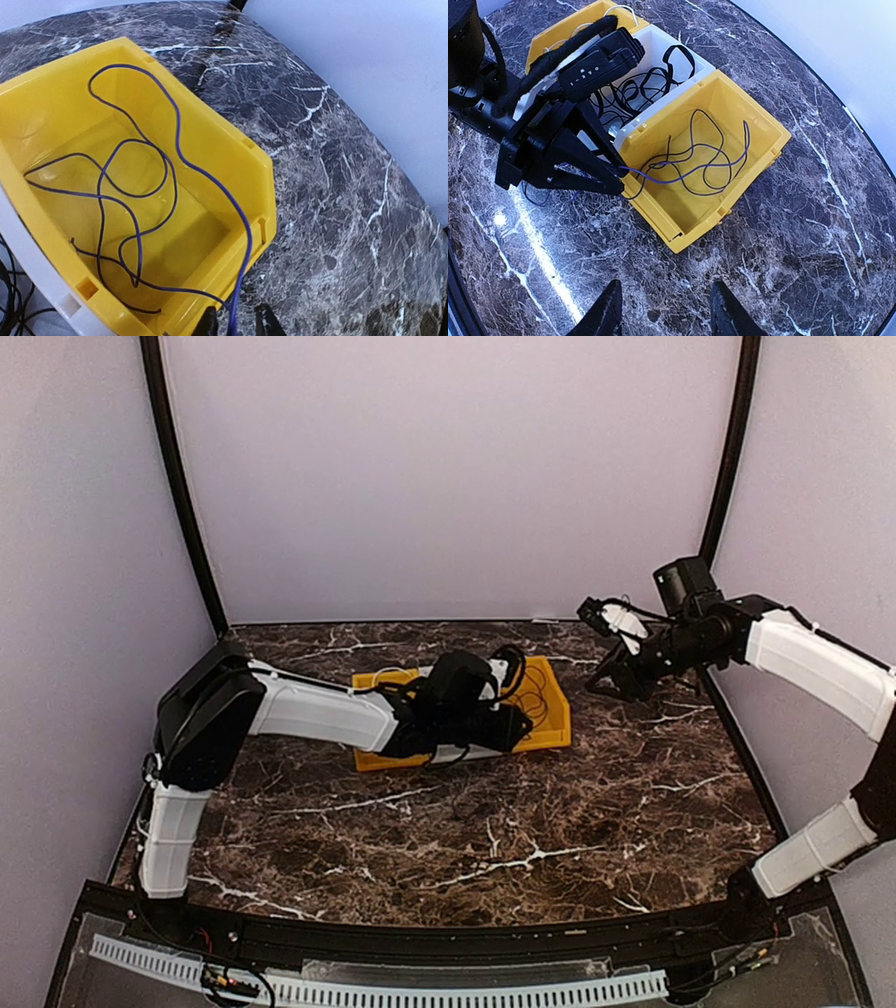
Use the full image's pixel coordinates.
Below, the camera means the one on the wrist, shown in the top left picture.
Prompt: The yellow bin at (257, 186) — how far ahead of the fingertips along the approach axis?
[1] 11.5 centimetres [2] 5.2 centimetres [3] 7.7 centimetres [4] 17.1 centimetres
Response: 3

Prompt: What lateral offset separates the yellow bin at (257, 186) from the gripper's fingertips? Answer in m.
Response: Right by 0.012 metres.

